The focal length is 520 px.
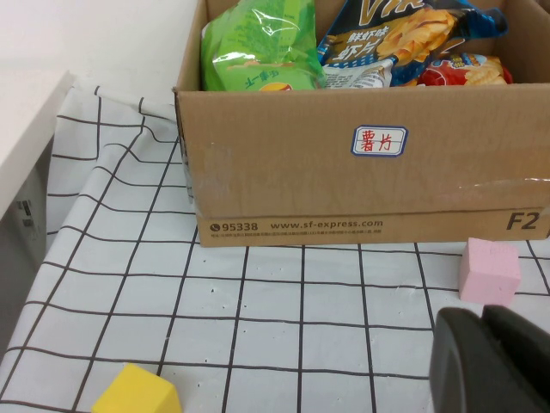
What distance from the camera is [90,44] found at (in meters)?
0.549

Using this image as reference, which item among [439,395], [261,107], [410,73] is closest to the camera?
[439,395]

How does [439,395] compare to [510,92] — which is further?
[510,92]

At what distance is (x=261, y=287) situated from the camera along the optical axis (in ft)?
1.339

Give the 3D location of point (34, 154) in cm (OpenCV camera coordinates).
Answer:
(-20.3, -5.1, 44.9)

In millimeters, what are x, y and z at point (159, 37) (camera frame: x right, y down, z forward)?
(-118, -184, 547)

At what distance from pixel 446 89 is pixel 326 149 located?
0.287 ft

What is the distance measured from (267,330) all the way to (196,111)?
164 millimetres

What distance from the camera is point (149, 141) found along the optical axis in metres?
0.514

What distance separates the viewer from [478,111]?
0.352 m

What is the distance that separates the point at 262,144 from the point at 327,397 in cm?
17.5

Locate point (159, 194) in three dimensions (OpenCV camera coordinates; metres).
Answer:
(-0.106, -0.017, 0.488)

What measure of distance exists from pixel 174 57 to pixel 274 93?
0.872ft

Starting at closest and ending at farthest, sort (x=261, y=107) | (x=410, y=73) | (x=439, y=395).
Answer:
1. (x=439, y=395)
2. (x=261, y=107)
3. (x=410, y=73)

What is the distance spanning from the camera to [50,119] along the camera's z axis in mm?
468

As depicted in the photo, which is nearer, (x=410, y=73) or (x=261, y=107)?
(x=261, y=107)

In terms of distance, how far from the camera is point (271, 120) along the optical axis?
34.8 centimetres

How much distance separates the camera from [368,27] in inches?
19.71

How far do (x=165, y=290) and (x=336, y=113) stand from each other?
0.188m

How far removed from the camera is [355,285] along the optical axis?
0.410 meters

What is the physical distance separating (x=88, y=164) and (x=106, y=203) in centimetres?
4.2

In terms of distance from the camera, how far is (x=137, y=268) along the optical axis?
0.421 metres

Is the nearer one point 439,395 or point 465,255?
point 439,395
